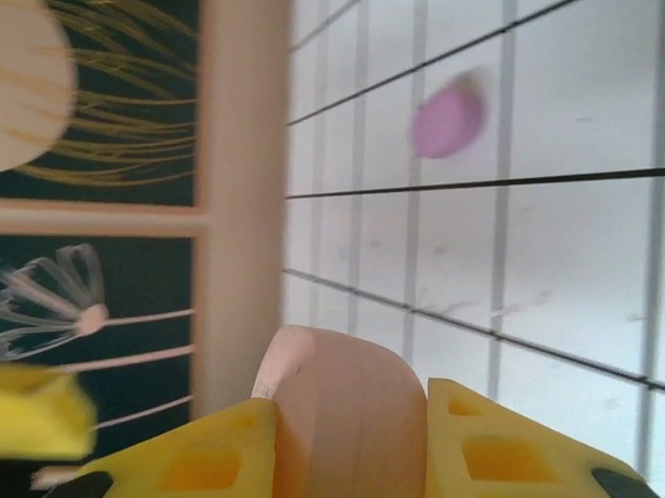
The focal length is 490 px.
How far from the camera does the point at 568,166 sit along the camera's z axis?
27.1 centimetres

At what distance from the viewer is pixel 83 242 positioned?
650 millimetres

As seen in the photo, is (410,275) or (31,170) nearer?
(410,275)

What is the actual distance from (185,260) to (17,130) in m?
0.266

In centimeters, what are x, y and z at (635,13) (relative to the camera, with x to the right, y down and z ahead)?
(14.9, -11.6, 23.5)

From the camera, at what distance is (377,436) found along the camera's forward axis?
0.079m

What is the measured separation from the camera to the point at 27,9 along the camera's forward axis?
0.609m

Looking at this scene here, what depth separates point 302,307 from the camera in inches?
24.78

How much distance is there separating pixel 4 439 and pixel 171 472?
15.2cm

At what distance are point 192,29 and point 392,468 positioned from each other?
0.737m

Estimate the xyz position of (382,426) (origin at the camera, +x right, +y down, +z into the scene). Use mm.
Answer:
(8, 29, 80)

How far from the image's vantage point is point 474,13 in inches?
13.35

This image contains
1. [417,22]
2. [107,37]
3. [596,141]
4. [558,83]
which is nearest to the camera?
[596,141]

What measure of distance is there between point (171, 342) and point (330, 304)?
0.281 meters

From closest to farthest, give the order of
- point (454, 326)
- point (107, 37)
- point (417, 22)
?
1. point (454, 326)
2. point (417, 22)
3. point (107, 37)

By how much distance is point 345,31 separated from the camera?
1.713 ft

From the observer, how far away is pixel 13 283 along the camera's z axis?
2.028ft

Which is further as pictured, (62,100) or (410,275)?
(62,100)

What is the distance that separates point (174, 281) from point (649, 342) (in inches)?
23.65

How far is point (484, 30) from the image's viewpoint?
1.084ft

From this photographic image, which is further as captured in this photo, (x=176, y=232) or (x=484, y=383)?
(x=176, y=232)

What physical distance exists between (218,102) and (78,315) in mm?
353

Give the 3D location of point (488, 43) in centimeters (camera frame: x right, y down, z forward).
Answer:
(10.6, -14.0, 32.8)
